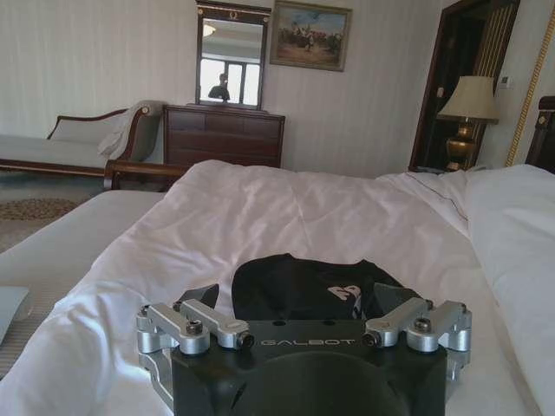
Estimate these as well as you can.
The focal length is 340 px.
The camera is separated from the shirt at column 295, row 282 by 61 cm.
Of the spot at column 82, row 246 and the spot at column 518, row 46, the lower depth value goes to the spot at column 82, row 246.
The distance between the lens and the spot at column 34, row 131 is 361 cm.
